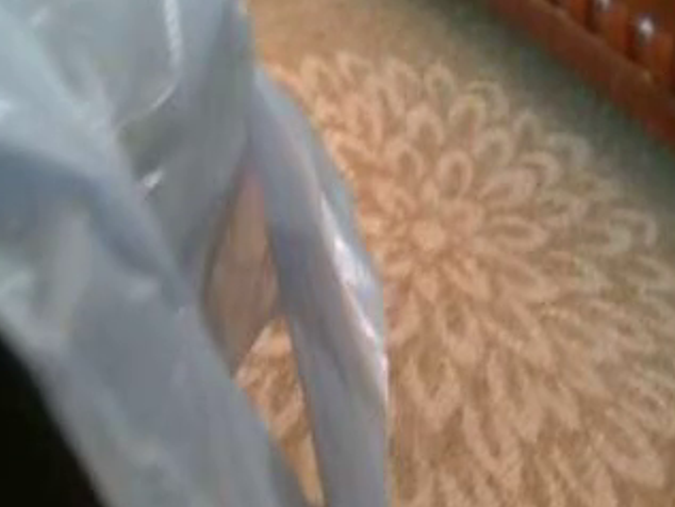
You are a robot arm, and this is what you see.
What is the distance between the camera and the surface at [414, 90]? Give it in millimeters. 720 millimeters
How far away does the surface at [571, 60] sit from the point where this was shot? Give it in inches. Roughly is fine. 25 inches
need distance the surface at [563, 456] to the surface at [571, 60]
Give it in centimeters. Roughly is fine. 28 centimeters
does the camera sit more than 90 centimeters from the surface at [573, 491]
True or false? false
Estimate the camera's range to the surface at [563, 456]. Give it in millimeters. 470 millimeters
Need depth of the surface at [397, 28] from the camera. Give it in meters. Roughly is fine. 0.79 meters
